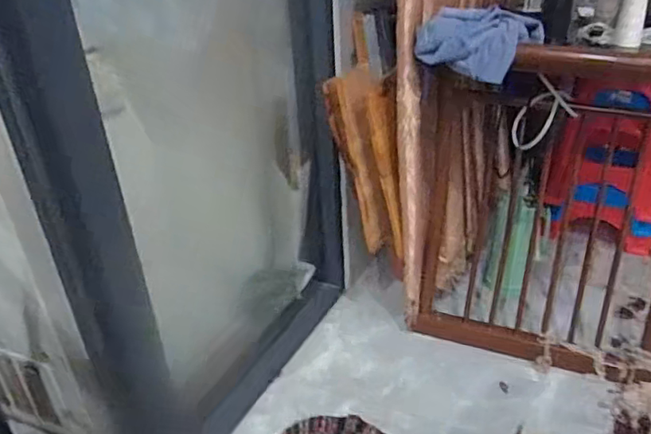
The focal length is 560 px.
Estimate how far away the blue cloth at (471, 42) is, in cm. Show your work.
Opposite edges: (434, 14), (543, 42)
Actual size: about 20.1 cm
Size in pixels = sqrt((543 - 434)^2 + (42 - 14)^2) = 113 px
Distance = focal length * actual size / size in pixels = 560 * 20.1 / 113 = 99.6 cm
